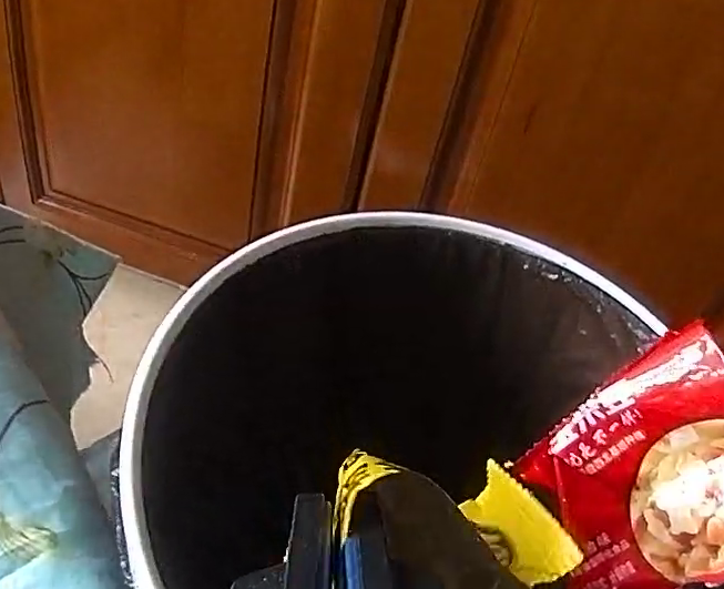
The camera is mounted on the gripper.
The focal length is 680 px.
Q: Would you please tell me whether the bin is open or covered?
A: The bin is open.
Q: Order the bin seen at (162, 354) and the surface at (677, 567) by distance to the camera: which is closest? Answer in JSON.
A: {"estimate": "surface at (677, 567)"}
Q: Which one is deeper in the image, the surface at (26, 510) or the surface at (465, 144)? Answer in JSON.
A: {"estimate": "surface at (465, 144)"}
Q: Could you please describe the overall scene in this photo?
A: The camera looks down towards a round bin with a pale rim and a dark lining, standing in front of brown wooden panelled doors. A yellow and black wrapper is by the gripper's jaws at the bottom, and a red packet with white writing and a picture of food is at the right. Blue-green patterned fabric or covering lies along the left side.
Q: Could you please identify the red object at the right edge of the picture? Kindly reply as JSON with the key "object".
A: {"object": "red packet"}
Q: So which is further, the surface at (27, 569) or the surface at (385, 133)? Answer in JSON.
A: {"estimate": "surface at (385, 133)"}
